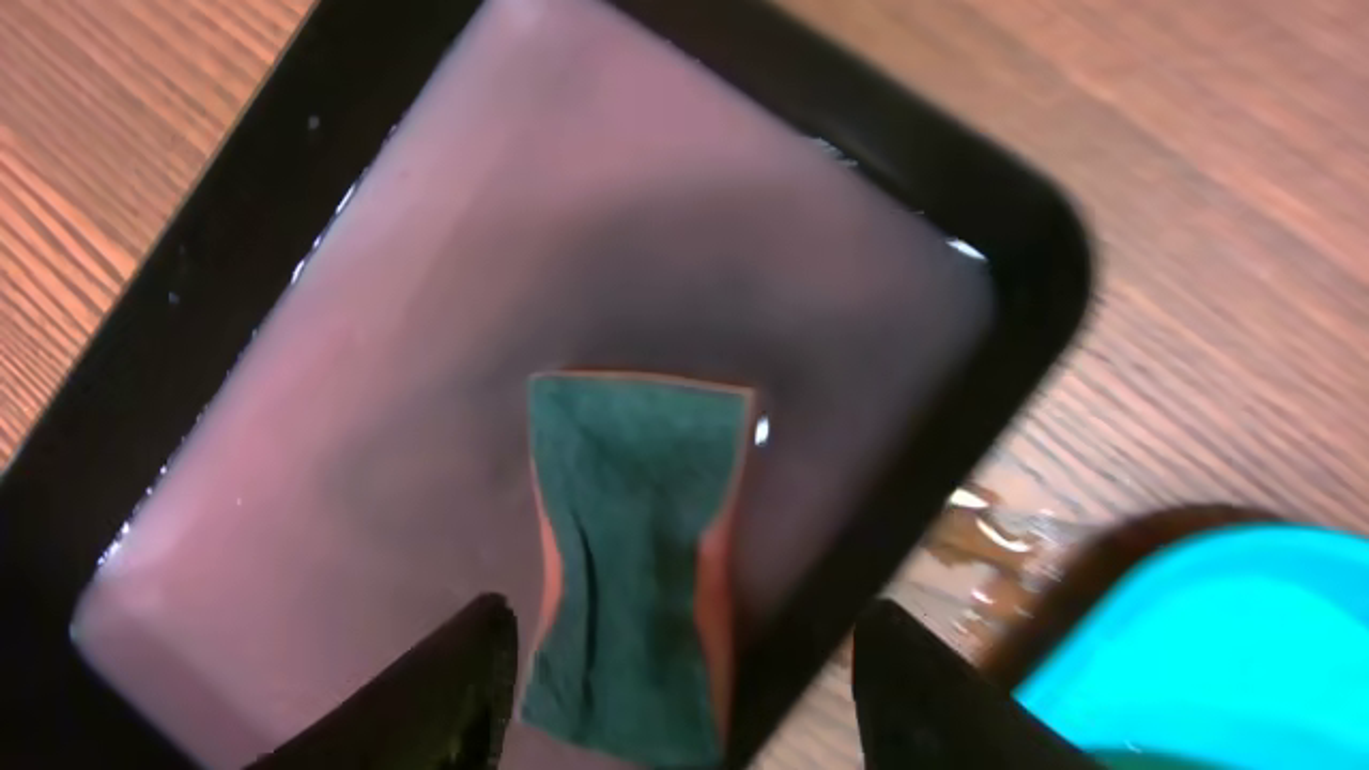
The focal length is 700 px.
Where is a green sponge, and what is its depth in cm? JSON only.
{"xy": [632, 533], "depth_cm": 16.8}
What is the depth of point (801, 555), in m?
0.189
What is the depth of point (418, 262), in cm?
20.4
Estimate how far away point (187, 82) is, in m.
0.219
